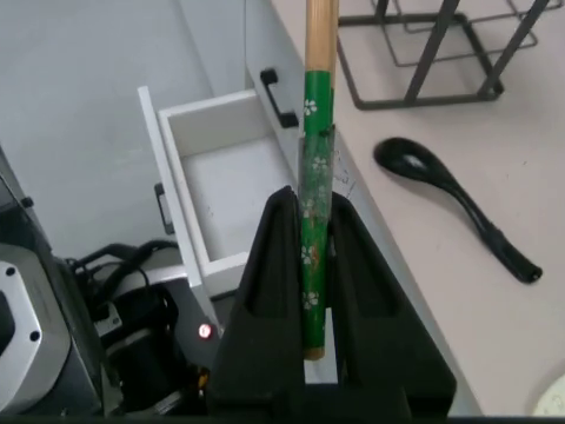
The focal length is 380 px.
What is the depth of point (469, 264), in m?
0.302
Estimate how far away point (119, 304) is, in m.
0.834
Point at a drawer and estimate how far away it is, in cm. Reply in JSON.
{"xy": [225, 169], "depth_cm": 79.8}
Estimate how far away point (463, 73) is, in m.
0.378
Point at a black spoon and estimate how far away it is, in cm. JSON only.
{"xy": [403, 154], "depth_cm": 31.8}
